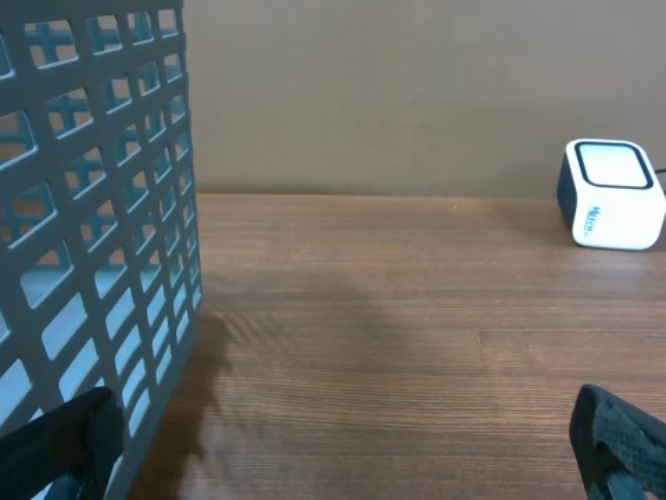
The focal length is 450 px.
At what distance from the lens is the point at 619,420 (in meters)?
0.076

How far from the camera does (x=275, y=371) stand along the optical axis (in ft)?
1.121

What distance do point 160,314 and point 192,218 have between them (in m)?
0.079

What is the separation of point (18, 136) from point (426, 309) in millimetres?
357

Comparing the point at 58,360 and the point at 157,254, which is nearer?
the point at 58,360

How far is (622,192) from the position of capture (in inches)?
18.27

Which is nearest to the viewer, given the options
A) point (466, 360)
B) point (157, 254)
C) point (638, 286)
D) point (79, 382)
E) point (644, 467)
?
point (644, 467)

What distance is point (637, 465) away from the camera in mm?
72

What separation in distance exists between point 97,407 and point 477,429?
261 millimetres

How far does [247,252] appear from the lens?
0.497 m

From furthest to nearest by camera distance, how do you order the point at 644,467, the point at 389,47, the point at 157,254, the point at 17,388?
the point at 389,47 → the point at 157,254 → the point at 17,388 → the point at 644,467

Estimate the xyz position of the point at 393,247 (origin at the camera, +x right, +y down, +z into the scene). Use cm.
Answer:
(6.7, -0.2, 49.6)

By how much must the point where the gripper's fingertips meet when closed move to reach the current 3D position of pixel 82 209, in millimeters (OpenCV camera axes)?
(-96, -49, 77)

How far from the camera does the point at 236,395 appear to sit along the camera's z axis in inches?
12.70

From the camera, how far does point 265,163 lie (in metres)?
0.635

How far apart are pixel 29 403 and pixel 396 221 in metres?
0.451

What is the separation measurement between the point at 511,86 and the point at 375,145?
185mm

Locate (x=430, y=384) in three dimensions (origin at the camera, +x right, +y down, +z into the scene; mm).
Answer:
(72, 98, 326)

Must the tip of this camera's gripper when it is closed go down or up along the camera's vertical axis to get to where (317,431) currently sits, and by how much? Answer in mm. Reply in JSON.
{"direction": "down", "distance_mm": 84}

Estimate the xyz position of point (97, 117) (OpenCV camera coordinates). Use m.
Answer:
(-0.092, -0.052, 0.179)

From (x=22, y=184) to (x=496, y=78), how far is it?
54.4cm

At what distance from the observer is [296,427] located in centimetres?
29.7

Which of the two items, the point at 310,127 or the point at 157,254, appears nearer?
the point at 157,254

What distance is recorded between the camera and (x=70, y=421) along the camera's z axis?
80 millimetres

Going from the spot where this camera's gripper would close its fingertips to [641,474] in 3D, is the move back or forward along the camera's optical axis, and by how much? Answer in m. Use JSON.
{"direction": "back", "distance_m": 0.024}

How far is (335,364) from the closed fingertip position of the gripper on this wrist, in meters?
0.256

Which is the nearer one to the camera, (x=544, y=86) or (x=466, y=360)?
(x=466, y=360)
